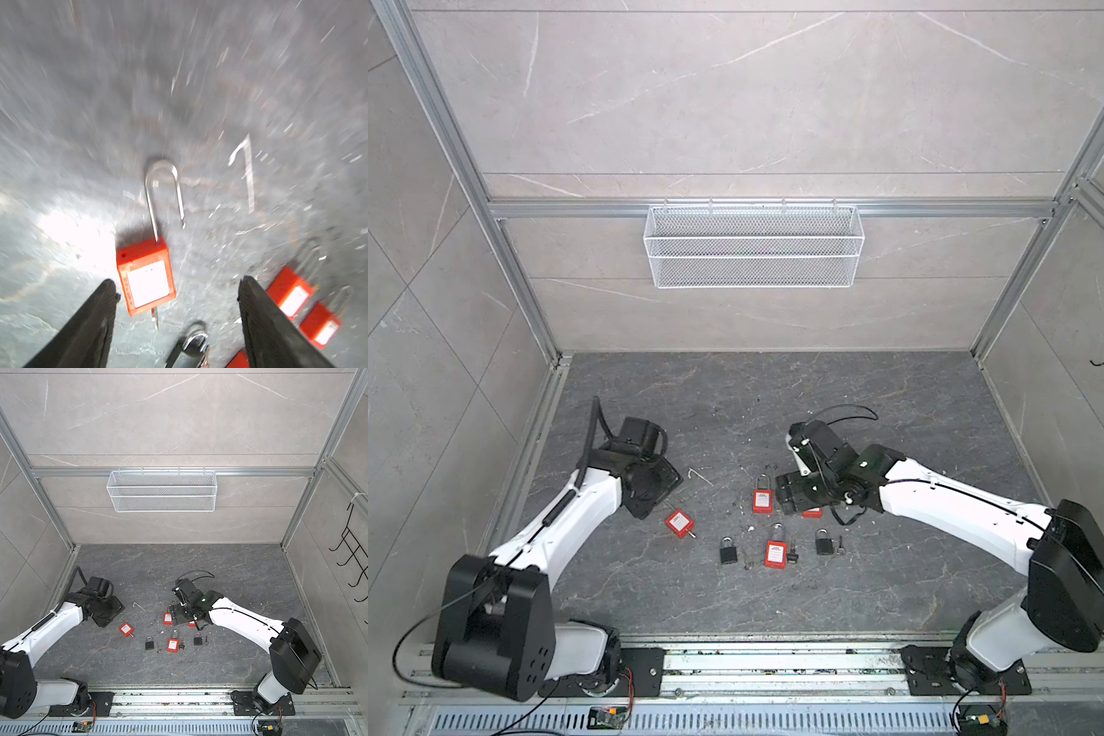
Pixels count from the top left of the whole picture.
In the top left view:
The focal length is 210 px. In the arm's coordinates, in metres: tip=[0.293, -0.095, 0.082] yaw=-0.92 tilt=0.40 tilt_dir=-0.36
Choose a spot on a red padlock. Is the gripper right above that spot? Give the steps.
Red padlock: pixel (146, 280)
Spot straight below the gripper: (142, 217)
Gap right in the picture ≈ -0.002 m
Gap up in the picture ≈ -0.039 m
Picture right, in the arm's axes = (cos(yaw), sin(yaw)) = (cos(-0.92), sin(-0.92)) = (0.606, -0.796)
Picture up, in the arm's axes = (-sin(yaw), cos(yaw)) = (0.796, 0.606)
Move = gap right × picture right + gap up × picture up = -0.002 × (0.606, -0.796) + (-0.039) × (0.796, 0.606) = (-0.032, -0.022) m
Target = tip + move = (0.293, -0.095) + (-0.032, -0.022) = (0.261, -0.117) m
Distance to move = √((-0.032)² + (-0.022)²) = 0.039 m
Lined up (within 0.02 m)? 0.039 ≥ 0.02, so no
